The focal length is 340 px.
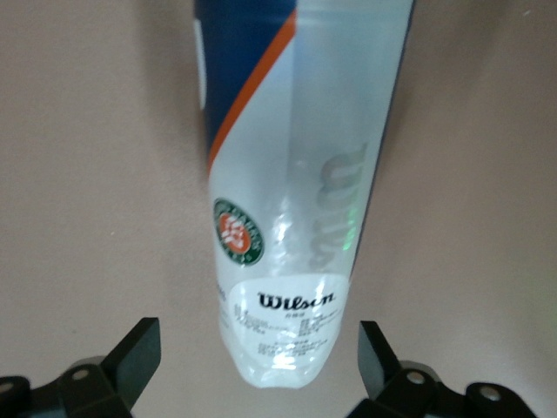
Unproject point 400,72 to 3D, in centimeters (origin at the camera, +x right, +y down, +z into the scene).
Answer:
(5.8, -6.8, 16.3)

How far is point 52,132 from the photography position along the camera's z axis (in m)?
0.18

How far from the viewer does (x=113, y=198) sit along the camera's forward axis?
201 millimetres

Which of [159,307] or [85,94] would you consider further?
[159,307]

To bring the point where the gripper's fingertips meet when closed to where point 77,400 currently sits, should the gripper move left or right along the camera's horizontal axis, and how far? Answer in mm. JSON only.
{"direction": "left", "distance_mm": 47}

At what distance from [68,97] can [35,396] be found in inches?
5.25

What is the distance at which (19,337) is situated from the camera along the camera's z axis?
276 mm

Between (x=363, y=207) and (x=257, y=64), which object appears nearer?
(x=257, y=64)

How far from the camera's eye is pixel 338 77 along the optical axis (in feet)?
0.31

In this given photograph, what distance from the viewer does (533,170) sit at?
0.641 ft

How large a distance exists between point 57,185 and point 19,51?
71 mm

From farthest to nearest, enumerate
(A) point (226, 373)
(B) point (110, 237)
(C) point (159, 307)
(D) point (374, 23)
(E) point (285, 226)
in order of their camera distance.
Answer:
(A) point (226, 373), (C) point (159, 307), (B) point (110, 237), (E) point (285, 226), (D) point (374, 23)

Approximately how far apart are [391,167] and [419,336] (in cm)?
17.2

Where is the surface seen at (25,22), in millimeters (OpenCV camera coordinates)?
(-112, -83, 147)

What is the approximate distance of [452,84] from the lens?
166 millimetres

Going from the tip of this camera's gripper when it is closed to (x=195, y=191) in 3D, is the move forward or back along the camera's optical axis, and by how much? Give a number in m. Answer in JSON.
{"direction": "forward", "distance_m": 0.035}

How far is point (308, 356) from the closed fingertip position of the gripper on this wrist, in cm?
2.9

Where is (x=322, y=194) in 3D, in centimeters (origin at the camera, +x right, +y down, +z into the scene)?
(1.4, -0.6, 11.7)

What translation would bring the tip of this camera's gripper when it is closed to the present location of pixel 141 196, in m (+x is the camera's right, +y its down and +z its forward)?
(-0.073, -0.072, 0.036)

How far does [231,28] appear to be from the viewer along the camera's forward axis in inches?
3.66

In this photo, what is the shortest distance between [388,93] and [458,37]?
7.9 cm

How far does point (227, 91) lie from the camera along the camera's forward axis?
104 millimetres

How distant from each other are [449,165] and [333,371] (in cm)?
22.1

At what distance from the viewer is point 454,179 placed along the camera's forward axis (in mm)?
198

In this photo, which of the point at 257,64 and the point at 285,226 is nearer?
the point at 257,64

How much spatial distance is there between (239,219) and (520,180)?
176 mm

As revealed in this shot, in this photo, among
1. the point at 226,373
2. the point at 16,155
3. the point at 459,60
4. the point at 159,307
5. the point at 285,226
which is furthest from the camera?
the point at 226,373
